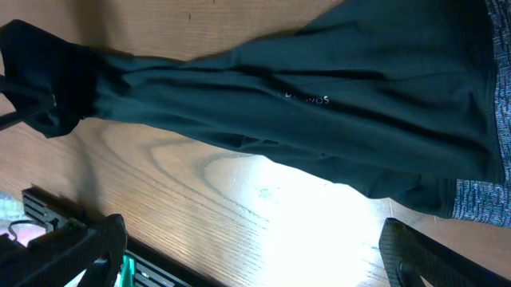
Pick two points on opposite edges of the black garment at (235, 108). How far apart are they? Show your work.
Physical size: about 45.2 cm
Opposite edges: (54, 108), (493, 108)
Size in the image = 493 - 54 = 439 px
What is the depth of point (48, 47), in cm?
31.4
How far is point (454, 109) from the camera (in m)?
0.197
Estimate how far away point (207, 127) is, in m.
0.302
